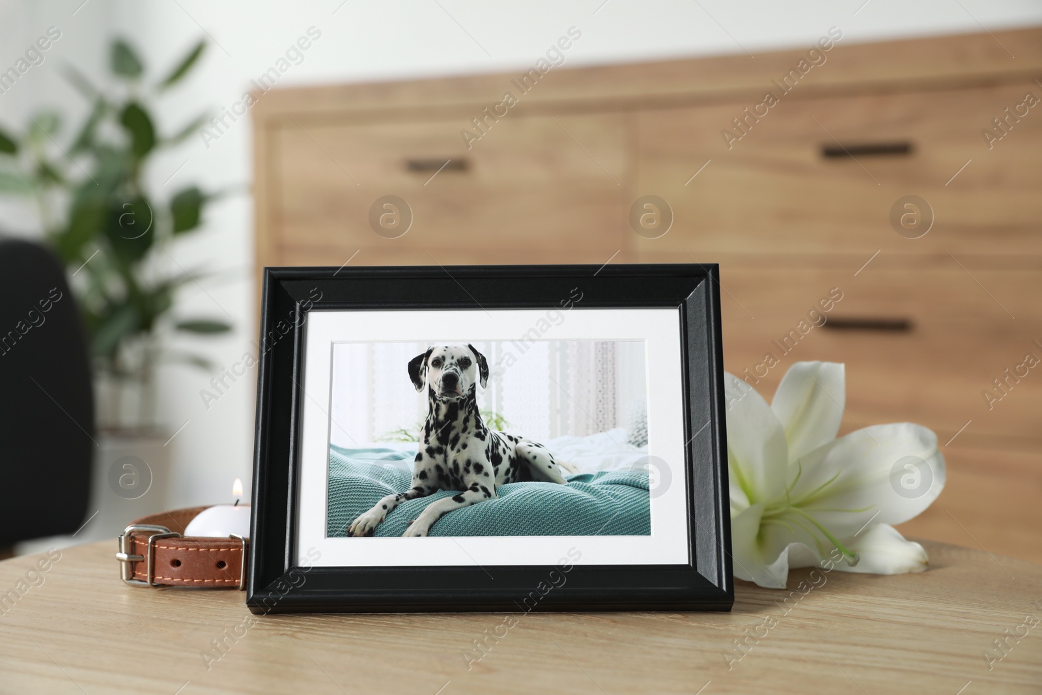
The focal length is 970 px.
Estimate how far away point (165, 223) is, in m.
1.318
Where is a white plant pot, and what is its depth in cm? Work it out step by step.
Location: (126, 481)
Opposite edges: (95, 540), (152, 432)
Span in the image = √((152 - 95)² + (540 - 432)²) = 122 px
True span ≈ 16.1 cm
Distance from the camera = focal length × true span / span in the image = 970 × 16.1 / 122 = 128.0 cm
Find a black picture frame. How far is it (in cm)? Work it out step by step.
Location: (475, 580)
Opposite edges: (254, 447), (725, 443)
Span in the image = √((725 - 254)² + (447 - 443)²) = 471 px
True span ≈ 21.9 cm
Distance from the camera = focal length × true span / span in the image = 970 × 21.9 / 471 = 45.1 cm
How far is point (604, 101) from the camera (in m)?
1.037
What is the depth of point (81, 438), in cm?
88.7
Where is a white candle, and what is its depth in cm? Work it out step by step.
Location: (222, 519)
Opposite edges: (185, 535), (249, 505)
Span in the image = √((249 - 185)² + (535 - 505)²) = 71 px
True span ≈ 3.6 cm
Distance from the camera = focal length × true span / span in the image = 970 × 3.6 / 71 = 49.2 cm
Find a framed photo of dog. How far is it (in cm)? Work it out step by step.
Location: (489, 439)
Opposite edges: (255, 444), (722, 436)
Span in the image = √((722 - 255)² + (444 - 436)²) = 467 px
True span ≈ 22.2 cm
Distance from the camera = focal length × true span / span in the image = 970 × 22.2 / 467 = 46.1 cm
